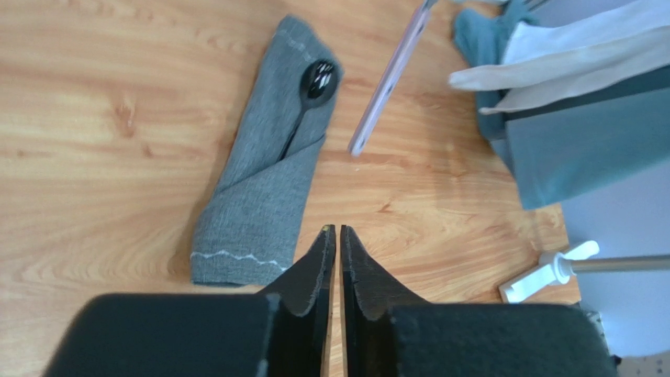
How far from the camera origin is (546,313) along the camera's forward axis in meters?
0.03

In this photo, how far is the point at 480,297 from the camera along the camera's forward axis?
19.42 inches

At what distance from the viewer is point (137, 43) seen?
28.7 centimetres

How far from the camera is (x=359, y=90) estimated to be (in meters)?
0.43

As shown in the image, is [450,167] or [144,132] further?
[450,167]

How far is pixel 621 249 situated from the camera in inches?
26.66

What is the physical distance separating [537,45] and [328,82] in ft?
1.55

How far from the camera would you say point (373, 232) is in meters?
0.40

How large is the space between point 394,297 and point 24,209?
269mm

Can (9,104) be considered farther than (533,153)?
No

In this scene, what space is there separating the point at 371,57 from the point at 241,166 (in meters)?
0.26

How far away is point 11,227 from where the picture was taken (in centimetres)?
22.0

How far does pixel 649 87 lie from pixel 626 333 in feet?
1.90

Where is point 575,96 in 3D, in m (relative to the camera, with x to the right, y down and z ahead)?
(0.304, -0.123, 0.434)

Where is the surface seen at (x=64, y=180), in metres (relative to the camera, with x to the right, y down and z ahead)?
(-0.197, -0.008, 0.241)

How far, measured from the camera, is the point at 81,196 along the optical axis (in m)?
0.24

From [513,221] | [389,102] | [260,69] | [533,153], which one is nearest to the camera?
[260,69]
